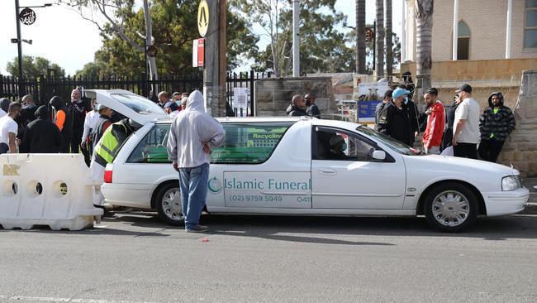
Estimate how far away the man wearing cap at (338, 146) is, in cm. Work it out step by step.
Edges: (337, 134), (337, 159)
True size: about 33.6 cm
Size in the image = 159 - 134 = 25 px
Focal length: about 590 px
Depth = focal length * true size / size in the image = 590 * 33.6 / 25 = 793.0 cm
